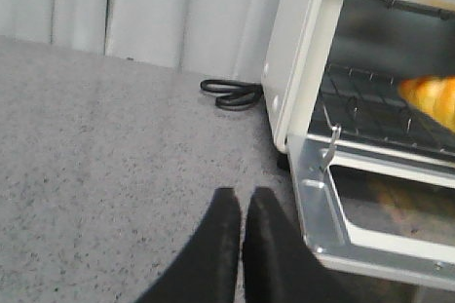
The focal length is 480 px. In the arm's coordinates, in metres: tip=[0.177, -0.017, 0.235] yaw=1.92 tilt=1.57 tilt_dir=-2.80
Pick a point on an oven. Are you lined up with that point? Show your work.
Oven: pixel (406, 202)
Spot straight below the gripper: below the picture
Gap right in the picture ≈ 0.191 m
Gap up in the picture ≈ 0.276 m
Picture right, in the arm's axes = (cos(yaw), sin(yaw)) = (cos(1.92), sin(1.92)) = (-0.342, 0.940)
Picture up, in the arm's axes = (-sin(yaw), cos(yaw)) = (-0.940, -0.342)
Move = gap right · picture right + gap up · picture up = 0.191 · (-0.342, 0.940) + 0.276 · (-0.940, -0.342) = (-0.325, 0.085) m
Goal = tip + move = (0.177, -0.017) + (-0.325, 0.085) = (-0.148, 0.068) m
Distance to move = √((-0.325)² + 0.085²) = 0.336 m
Lined up (within 0.02 m)? 0.336 ≥ 0.02, so no
